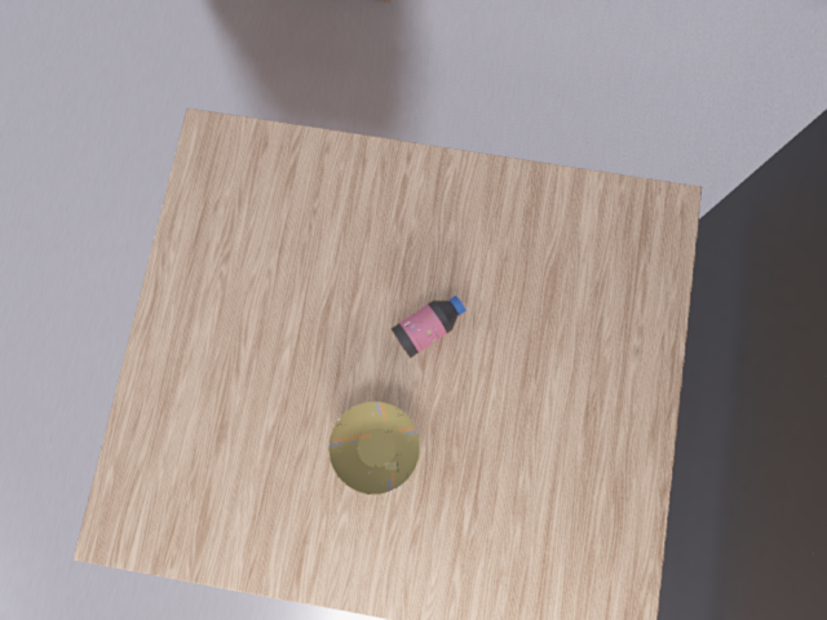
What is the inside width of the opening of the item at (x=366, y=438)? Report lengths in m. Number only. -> 0.13
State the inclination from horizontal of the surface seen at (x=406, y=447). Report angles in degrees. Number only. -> 50
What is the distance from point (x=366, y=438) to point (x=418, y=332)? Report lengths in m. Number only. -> 0.18
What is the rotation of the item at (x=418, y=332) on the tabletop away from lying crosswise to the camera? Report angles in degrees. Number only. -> 34
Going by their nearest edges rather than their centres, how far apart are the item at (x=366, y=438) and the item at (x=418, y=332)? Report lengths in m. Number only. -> 0.08
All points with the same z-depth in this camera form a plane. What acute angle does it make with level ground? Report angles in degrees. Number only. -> 11
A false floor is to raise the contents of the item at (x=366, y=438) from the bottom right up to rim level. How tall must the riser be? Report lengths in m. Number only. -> 0.05
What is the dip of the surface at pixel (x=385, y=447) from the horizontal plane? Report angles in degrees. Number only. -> 0
